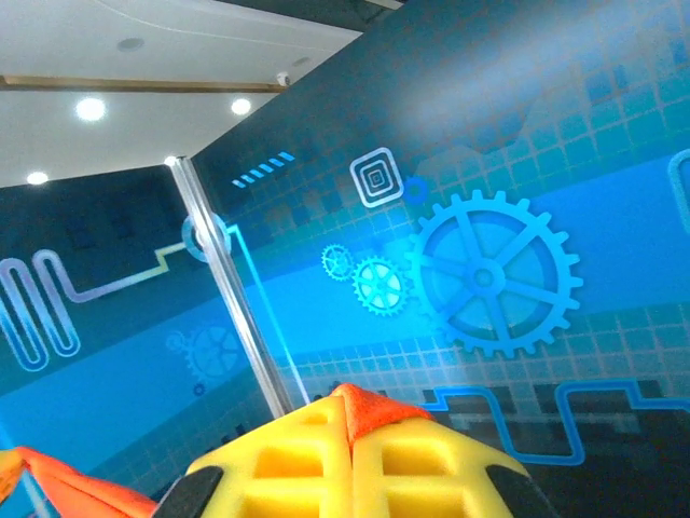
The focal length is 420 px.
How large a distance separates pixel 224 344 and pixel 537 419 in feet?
2.27

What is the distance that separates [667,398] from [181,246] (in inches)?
37.33

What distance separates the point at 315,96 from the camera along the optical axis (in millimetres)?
767

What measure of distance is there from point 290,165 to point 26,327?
1.804ft

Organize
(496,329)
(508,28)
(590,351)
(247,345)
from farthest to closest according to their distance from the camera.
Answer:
(247,345), (496,329), (590,351), (508,28)

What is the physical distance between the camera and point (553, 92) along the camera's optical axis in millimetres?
557

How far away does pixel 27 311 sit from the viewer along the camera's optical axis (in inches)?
28.49

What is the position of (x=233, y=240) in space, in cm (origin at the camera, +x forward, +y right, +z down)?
(101.3, -27.2, -5.6)

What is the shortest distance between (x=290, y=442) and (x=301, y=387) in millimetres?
1015

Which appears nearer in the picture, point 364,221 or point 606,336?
point 606,336

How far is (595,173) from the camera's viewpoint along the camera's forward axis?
1.832ft

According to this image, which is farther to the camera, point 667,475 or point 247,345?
point 247,345

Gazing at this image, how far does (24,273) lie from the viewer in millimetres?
731

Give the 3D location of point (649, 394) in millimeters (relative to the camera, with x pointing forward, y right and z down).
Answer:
(598, 434, 188)

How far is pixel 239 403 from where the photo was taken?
3.323 feet

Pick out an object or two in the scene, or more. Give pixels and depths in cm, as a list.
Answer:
- t-shirt (377, 405): 8.5 cm

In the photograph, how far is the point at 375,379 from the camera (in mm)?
894

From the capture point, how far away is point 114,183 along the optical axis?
886 mm
